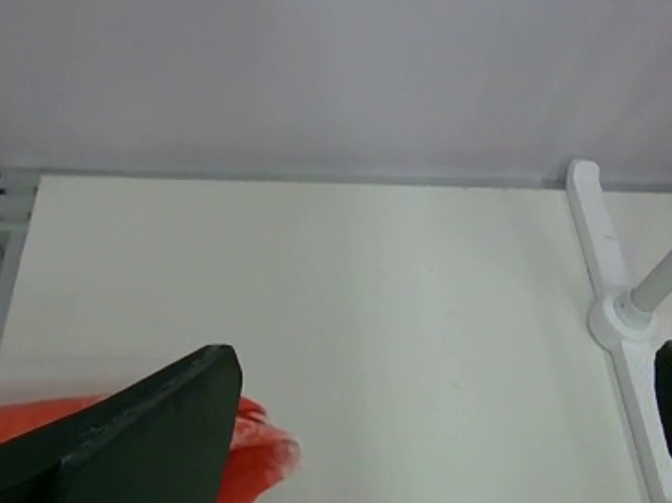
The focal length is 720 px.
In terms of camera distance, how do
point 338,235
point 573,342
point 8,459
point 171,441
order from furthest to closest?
point 338,235
point 573,342
point 171,441
point 8,459

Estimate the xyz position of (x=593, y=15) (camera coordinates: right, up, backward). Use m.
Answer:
(0.216, 0.198, -0.581)

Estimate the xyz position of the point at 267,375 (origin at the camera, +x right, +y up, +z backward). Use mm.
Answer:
(-53, -98, -576)

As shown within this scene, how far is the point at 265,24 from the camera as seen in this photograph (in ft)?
1.905

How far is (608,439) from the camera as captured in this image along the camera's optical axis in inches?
21.90

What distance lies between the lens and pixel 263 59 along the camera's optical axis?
0.607 m

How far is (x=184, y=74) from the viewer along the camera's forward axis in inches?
24.28

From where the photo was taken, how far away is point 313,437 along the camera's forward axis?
547 mm

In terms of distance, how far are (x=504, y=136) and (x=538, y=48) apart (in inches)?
4.14

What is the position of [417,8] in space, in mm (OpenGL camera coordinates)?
(66, 194, -571)

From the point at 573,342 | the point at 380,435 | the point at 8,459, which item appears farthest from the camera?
the point at 573,342

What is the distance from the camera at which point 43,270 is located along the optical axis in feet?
2.043

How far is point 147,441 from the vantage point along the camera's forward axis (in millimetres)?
110

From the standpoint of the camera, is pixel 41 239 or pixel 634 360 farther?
pixel 41 239

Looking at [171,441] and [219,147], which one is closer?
[171,441]

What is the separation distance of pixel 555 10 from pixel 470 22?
0.232 feet

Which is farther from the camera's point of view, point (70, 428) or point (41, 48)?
point (41, 48)

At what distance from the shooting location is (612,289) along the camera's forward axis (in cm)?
61.9

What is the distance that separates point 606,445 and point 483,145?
30.7 centimetres

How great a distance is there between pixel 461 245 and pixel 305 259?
0.481ft

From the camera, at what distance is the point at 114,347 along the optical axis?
58.4 centimetres

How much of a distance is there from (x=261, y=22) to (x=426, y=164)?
22.2cm

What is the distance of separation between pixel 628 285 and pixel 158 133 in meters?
0.446
